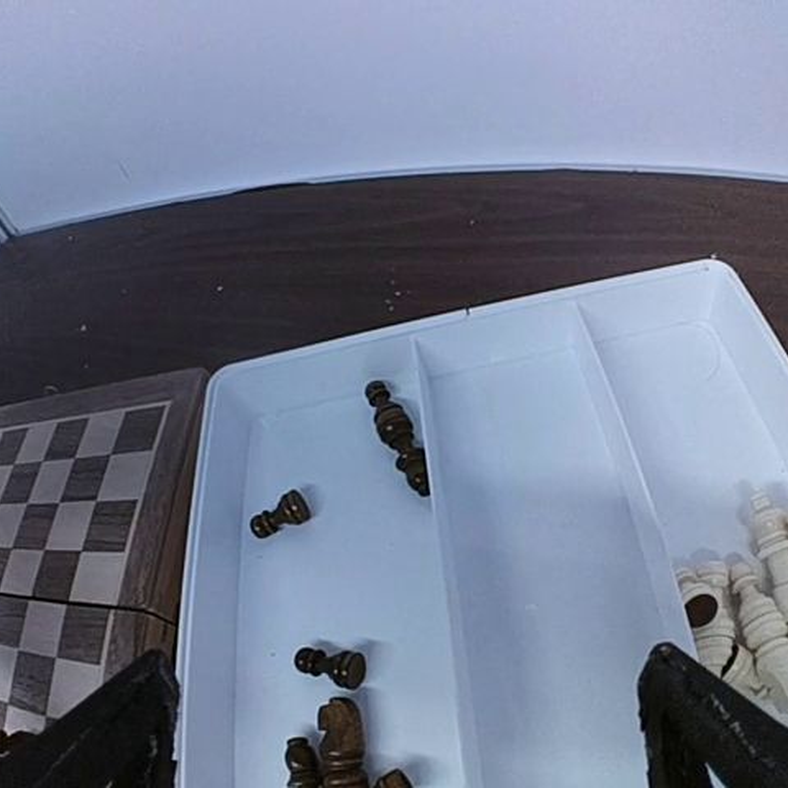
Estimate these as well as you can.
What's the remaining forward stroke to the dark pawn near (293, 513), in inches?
approximately 5.6 in
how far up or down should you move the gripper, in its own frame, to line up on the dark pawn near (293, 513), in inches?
down 2.5 in
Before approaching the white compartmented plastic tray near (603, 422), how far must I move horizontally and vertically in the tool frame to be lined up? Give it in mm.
right 90 mm / down 25 mm
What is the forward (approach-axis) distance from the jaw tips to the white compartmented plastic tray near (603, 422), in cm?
approximately 15.5 cm
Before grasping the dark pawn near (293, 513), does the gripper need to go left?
yes
